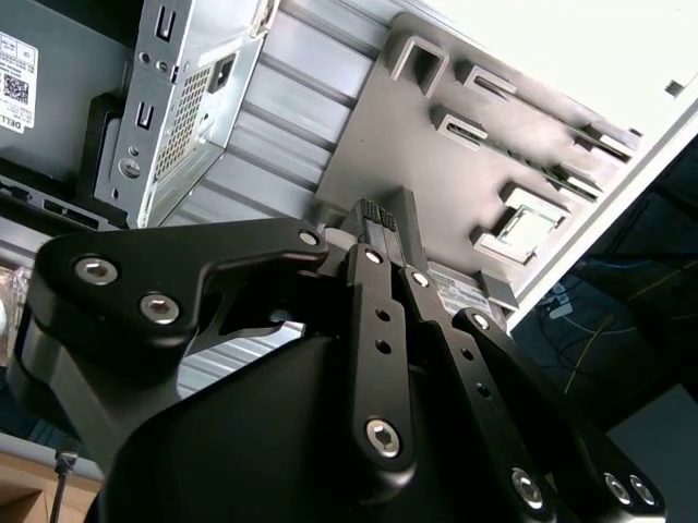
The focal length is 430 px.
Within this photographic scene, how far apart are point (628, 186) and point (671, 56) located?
4.00 inches

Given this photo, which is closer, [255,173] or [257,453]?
[257,453]

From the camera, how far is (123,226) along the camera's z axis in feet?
0.697

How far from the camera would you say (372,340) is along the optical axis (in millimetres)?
85

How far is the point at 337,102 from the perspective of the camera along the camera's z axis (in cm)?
33.8

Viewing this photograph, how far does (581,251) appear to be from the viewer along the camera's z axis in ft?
1.312

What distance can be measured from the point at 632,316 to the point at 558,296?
0.296m

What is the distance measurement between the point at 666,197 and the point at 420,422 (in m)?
1.395

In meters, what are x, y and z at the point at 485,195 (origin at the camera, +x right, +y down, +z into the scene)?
(0.118, -0.055, 0.368)

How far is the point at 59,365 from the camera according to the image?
0.072 m

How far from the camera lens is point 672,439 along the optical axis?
152.2cm

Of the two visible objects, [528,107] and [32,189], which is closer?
[32,189]

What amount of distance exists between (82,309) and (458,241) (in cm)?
35.8

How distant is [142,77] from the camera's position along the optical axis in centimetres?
17.0

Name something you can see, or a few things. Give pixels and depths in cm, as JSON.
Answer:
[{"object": "grey plate", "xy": [436, 185], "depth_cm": 36.5}]

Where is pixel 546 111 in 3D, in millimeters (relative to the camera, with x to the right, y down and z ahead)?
(154, -114, 330)

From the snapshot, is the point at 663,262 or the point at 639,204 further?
the point at 663,262

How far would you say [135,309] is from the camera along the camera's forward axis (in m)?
0.068
